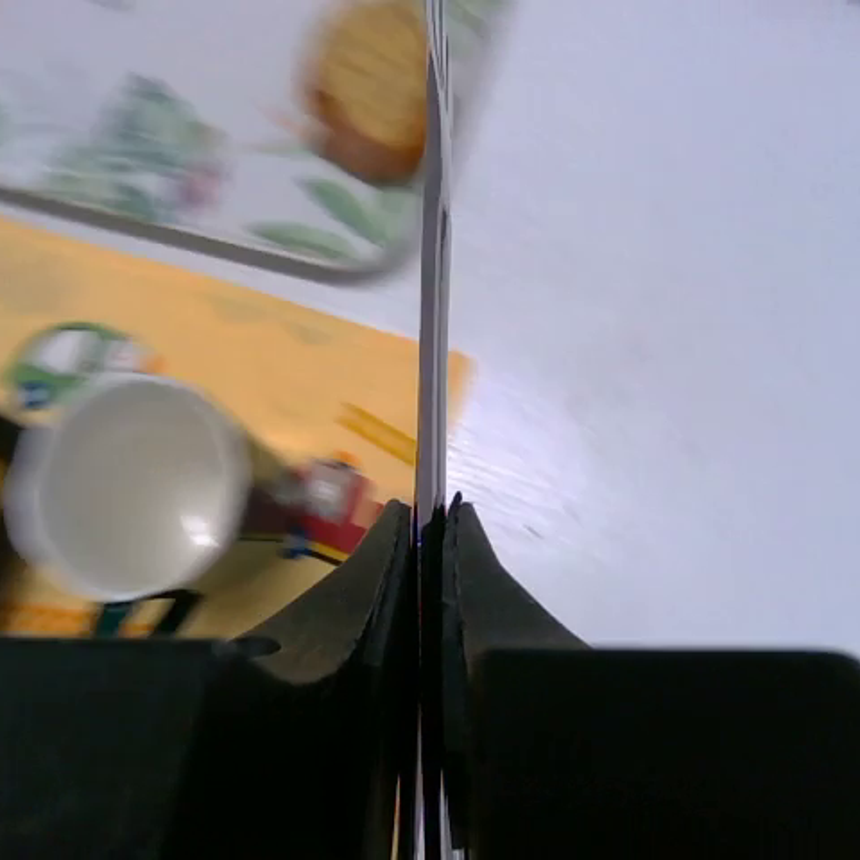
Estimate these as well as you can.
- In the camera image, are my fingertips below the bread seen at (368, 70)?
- yes
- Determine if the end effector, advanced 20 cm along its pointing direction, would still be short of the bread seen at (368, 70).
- yes
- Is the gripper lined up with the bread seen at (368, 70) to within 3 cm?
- no
